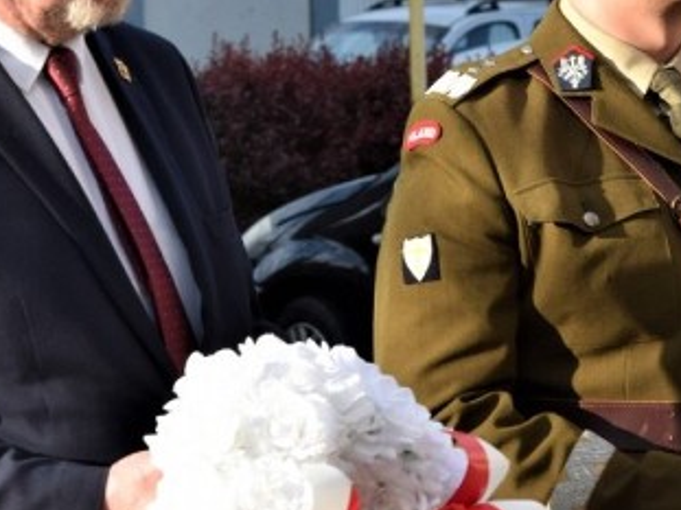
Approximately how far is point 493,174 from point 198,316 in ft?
2.19

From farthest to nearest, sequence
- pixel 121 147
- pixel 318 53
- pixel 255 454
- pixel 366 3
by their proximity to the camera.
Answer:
1. pixel 366 3
2. pixel 318 53
3. pixel 121 147
4. pixel 255 454

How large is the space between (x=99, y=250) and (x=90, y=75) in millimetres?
288

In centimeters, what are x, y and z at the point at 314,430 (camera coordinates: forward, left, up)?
(276, 2, -16)

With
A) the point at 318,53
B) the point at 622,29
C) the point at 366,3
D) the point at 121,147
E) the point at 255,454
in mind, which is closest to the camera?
the point at 255,454

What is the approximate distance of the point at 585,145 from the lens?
3.83 meters

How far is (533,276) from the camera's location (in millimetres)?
3745

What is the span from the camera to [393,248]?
3.78m

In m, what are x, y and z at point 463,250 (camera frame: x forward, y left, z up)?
(3.71, -0.15, 0.01)

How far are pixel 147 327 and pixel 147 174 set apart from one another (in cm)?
26

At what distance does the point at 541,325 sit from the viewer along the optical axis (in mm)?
3761

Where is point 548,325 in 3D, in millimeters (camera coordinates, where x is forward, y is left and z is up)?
(3757, -264, -89)

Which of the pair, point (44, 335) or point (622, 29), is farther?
point (622, 29)

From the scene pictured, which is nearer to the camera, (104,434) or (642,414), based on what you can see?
(104,434)

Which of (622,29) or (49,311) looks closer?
(49,311)

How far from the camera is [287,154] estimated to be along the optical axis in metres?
18.9

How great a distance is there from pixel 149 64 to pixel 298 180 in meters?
15.5

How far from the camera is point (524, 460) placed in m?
3.61

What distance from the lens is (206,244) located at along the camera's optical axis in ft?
10.8

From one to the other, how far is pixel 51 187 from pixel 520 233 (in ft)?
2.71

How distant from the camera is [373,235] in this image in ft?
41.0

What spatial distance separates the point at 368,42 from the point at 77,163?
24119mm

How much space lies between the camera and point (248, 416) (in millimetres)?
2753
